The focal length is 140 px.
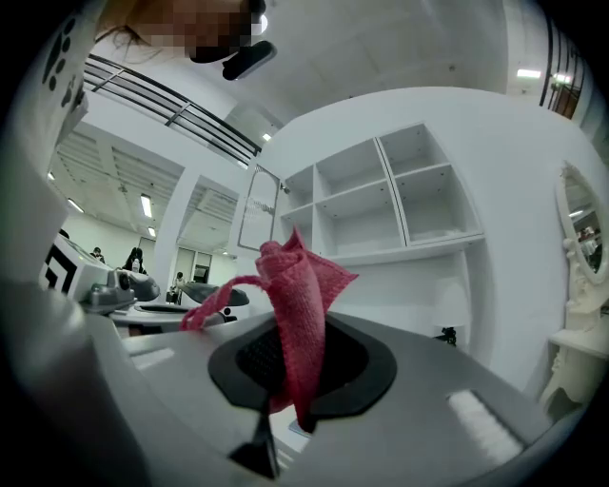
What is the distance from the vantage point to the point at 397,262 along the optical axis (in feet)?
2.145

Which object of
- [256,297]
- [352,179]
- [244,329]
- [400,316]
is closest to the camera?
[244,329]

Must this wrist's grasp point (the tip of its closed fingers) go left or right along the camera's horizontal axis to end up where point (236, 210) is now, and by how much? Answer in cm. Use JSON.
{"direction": "left", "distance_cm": 35.7}

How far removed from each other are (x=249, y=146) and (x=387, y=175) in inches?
112.81

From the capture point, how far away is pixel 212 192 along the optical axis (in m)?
2.097

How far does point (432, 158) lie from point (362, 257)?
68.3cm

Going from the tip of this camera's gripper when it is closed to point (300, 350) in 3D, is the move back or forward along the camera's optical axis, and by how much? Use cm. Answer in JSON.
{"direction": "back", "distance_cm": 3.7}

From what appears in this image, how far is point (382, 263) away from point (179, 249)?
7712 millimetres

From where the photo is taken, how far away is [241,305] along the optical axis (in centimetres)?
98.0

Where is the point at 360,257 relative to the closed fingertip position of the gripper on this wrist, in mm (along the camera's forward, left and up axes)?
(448, -218, -15)

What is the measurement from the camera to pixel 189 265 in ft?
18.273

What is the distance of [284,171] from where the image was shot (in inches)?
61.94

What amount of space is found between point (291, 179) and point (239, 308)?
3.417 ft

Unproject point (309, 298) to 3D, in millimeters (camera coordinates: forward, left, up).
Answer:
(78, -1, -33)

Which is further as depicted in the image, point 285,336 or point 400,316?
point 400,316

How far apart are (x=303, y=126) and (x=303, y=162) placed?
2.611ft

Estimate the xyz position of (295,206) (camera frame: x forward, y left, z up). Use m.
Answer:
(1.070, 0.090, 0.253)

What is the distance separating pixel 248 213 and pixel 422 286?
0.952 metres

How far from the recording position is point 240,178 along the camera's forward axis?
1.941 metres

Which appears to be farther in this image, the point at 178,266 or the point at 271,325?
the point at 178,266

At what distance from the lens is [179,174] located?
1.418 meters

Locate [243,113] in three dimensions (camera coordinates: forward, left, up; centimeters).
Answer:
(271.6, 159.7, 315.2)

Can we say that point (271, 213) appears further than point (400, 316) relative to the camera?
Yes

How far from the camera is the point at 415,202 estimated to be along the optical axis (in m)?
0.650

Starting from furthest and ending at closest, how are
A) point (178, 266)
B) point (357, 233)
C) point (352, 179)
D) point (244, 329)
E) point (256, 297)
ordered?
point (178, 266), point (256, 297), point (352, 179), point (357, 233), point (244, 329)

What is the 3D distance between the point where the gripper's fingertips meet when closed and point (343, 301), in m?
0.763

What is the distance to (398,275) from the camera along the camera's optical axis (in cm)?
63.5
